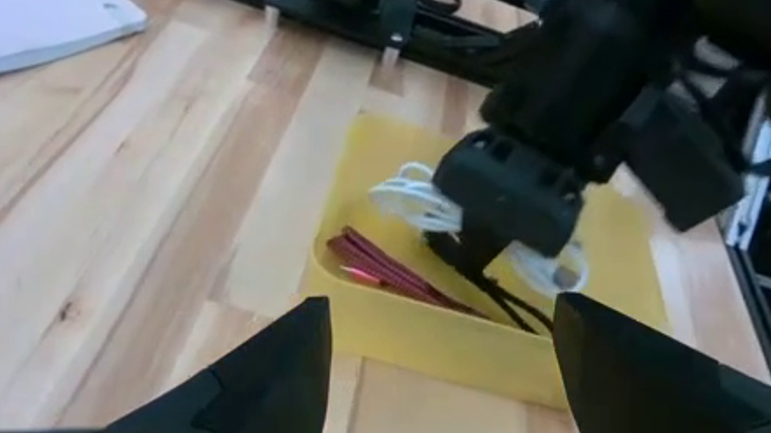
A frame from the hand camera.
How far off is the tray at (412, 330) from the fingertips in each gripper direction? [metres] 0.00 m left, then 0.09 m down, then 0.14 m forward
